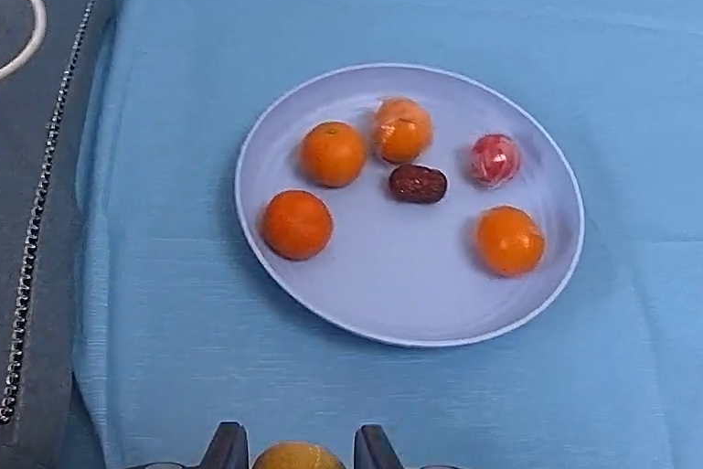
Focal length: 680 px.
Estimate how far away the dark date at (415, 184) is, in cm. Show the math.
Physical size ≈ 3.6 cm
Opposite edges: (388, 184), (447, 184)
Apparent size = 447 - 388 = 59 px
Depth = focal length × physical size / apparent size = 680 × 3.6 / 59 = 41.5 cm
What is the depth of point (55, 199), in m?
0.358
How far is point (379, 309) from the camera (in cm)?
36.4
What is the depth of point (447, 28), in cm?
49.4
